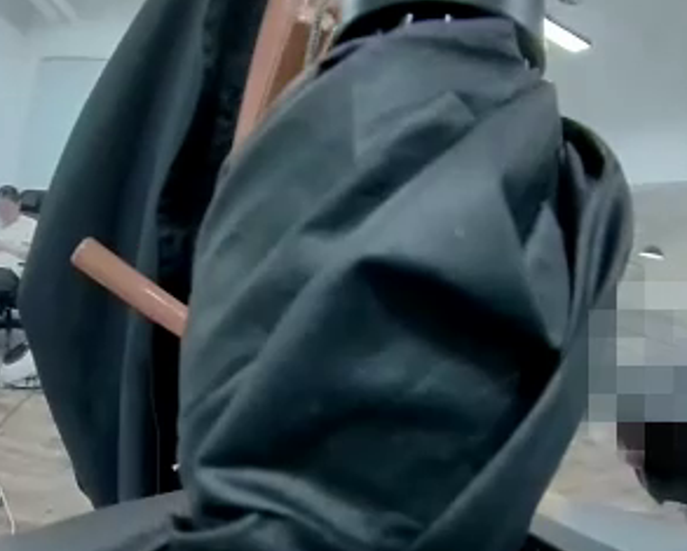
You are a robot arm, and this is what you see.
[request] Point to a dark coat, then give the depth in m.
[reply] x=90, y=369, 0.263m
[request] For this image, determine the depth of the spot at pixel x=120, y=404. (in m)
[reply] 0.263m from the camera.
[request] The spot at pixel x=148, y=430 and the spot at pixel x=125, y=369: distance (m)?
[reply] About 0.057m apart.
